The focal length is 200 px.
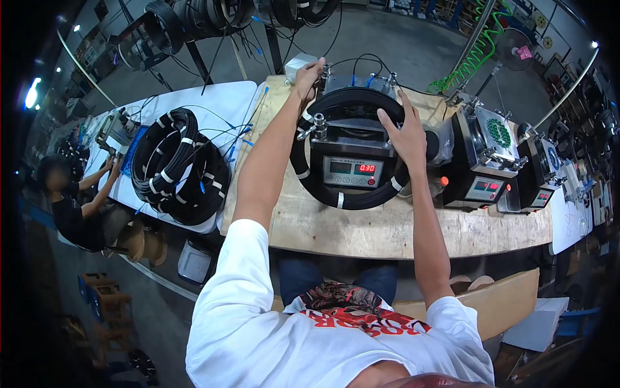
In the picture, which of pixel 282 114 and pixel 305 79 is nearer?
pixel 282 114

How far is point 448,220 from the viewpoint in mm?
598

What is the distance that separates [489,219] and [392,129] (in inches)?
25.21

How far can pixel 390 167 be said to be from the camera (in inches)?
20.19

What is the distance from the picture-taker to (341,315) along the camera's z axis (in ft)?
1.090

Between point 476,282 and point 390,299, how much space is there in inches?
33.20

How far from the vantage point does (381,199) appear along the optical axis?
1.597ft

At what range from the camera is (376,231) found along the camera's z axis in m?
0.600

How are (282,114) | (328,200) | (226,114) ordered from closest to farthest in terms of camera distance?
1. (282,114)
2. (328,200)
3. (226,114)

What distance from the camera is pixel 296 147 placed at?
0.457m

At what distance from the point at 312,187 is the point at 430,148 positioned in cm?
44.3

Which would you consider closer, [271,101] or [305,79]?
[305,79]

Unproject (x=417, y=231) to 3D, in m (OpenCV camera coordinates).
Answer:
(0.186, 0.100, 0.353)

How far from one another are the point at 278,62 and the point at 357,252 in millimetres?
852

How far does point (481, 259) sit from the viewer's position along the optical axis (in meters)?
1.157

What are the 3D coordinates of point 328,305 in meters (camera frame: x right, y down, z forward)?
(0.014, 0.323, 0.441)

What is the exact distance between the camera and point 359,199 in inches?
19.74

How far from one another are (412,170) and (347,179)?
0.201 metres

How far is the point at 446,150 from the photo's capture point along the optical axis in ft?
1.722

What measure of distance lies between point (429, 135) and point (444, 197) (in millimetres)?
227

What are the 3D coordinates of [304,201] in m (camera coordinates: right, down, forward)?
(-0.058, 0.066, 0.628)

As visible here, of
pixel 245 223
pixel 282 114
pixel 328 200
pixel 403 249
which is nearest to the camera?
pixel 245 223
